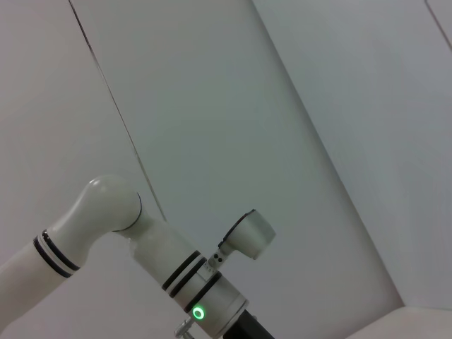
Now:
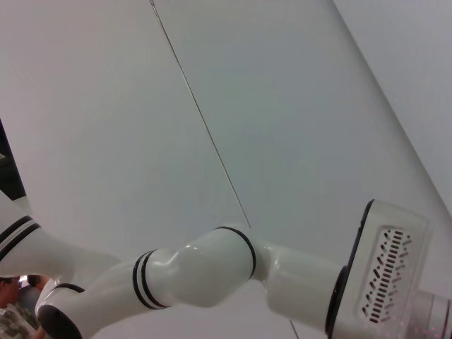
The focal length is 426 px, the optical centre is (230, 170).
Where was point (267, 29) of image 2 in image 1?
[189, 30]
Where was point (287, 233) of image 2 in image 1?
[208, 236]
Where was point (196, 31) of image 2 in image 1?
[115, 28]
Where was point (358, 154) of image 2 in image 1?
[277, 157]
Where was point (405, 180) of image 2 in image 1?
[320, 182]
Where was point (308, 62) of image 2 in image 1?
[230, 65]
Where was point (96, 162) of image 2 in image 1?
[2, 165]
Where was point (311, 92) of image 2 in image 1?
[233, 95]
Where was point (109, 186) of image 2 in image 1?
[18, 191]
